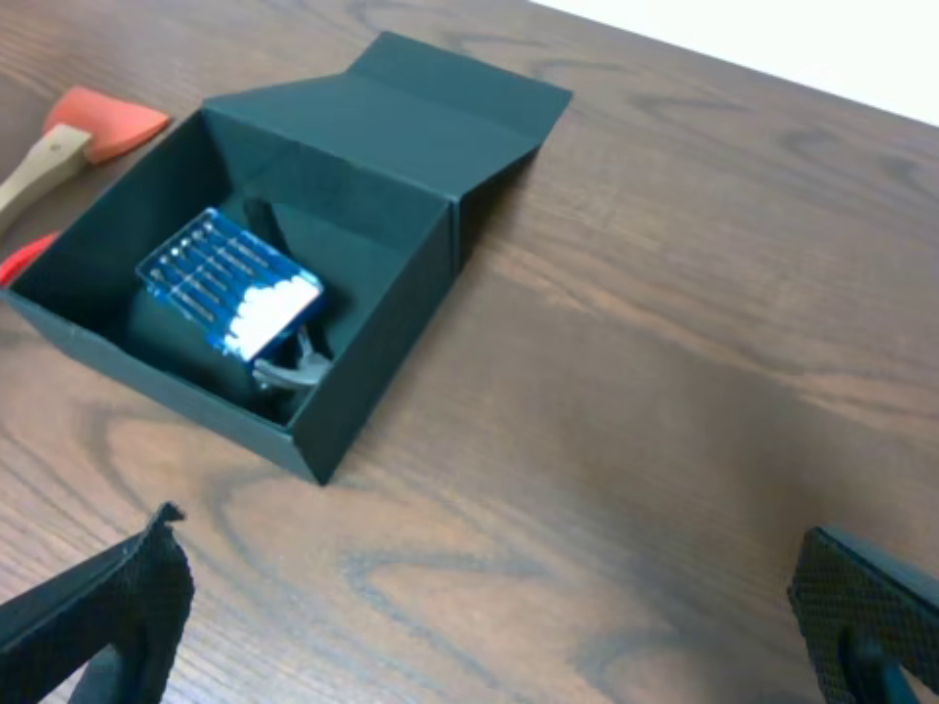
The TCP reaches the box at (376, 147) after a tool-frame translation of 3.1 inches to the left, 0.6 inches up and 15.2 inches forward.
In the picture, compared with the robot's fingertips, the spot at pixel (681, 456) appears higher.
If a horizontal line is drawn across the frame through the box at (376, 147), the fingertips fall below it.
